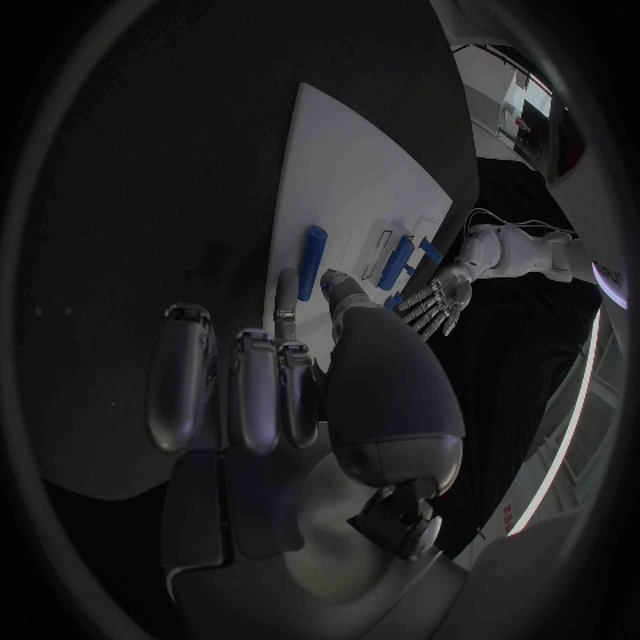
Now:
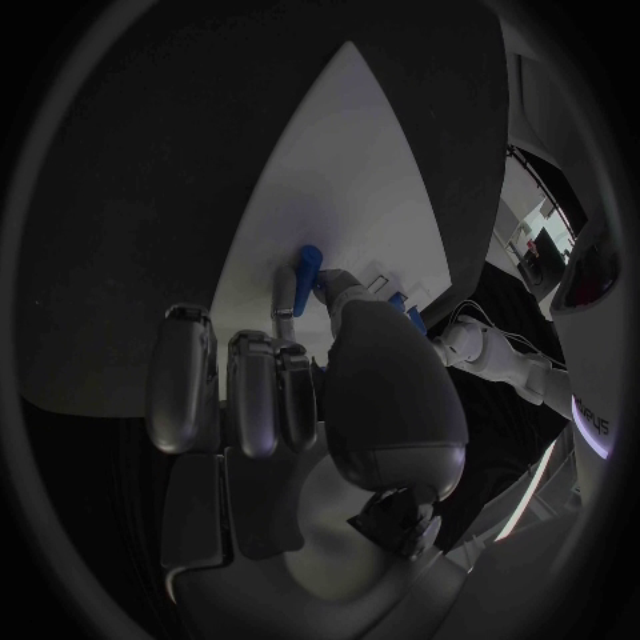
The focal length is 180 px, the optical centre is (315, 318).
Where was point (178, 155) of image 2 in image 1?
[203, 235]
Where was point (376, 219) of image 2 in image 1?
[364, 192]
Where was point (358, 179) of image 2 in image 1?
[339, 174]
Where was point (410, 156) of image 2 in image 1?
[373, 129]
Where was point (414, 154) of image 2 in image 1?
[375, 125]
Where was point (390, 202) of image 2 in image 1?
[370, 173]
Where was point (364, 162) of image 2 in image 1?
[339, 158]
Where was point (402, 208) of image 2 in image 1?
[381, 171]
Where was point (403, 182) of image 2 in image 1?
[375, 151]
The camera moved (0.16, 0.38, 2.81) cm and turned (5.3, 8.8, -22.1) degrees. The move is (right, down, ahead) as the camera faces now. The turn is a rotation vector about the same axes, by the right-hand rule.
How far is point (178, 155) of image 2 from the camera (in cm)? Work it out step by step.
In image 1: (203, 235)
Lens distortion: too large to triangulate
Depth by eye ≈ 5.1 cm
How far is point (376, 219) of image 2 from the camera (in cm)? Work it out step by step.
In image 1: (364, 192)
Lens distortion: too large to triangulate
Depth by eye ≈ 12.1 cm
